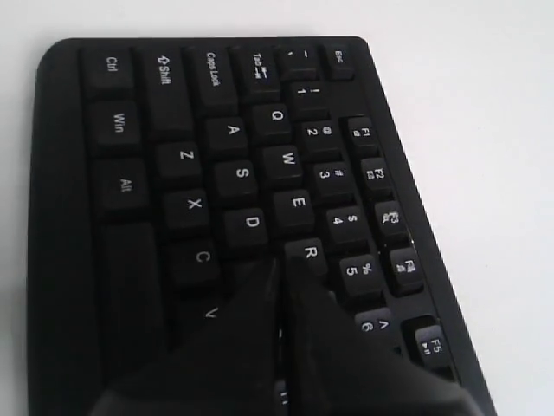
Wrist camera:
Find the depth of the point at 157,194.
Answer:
Roughly 149 millimeters.
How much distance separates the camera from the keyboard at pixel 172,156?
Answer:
Roughly 154 millimeters.
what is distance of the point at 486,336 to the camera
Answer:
Roughly 187 millimeters.
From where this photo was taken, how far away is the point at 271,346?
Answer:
Roughly 72 millimeters.
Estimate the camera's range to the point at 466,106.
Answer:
Roughly 235 millimeters.
